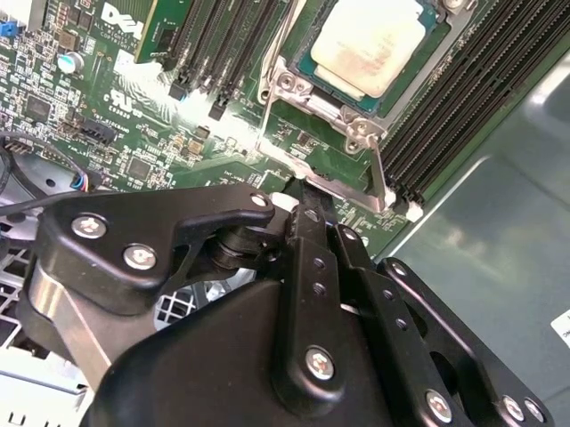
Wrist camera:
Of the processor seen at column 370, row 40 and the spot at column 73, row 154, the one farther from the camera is the spot at column 73, row 154.
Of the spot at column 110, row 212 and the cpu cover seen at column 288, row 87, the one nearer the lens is the spot at column 110, row 212.
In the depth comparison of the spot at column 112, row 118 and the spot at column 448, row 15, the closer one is the spot at column 448, row 15.
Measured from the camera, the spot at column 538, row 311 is 5.4 inches away.
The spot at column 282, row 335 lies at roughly 2.7 inches from the camera.
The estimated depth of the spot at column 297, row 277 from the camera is 3.3 inches.
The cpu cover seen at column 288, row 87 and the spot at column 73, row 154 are 5.0 inches apart.
